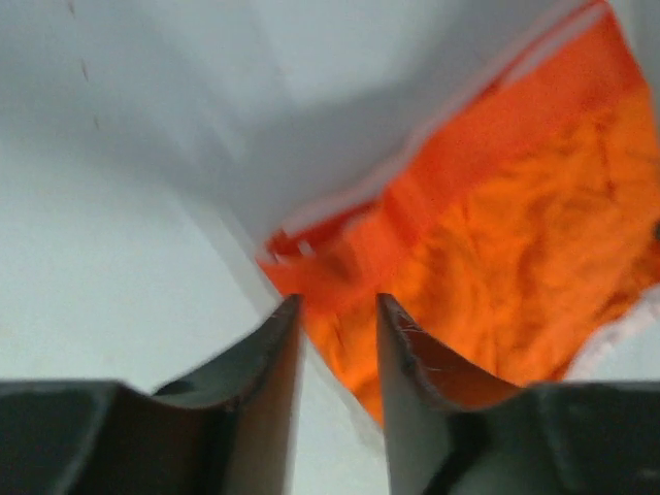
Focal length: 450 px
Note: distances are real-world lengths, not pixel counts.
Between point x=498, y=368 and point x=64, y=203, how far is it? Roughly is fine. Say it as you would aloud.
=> One hundred ninety-seven millimetres.
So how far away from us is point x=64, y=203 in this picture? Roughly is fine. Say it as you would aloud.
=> One hundred forty millimetres.
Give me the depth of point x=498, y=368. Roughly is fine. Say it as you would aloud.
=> Two hundred sixteen millimetres.
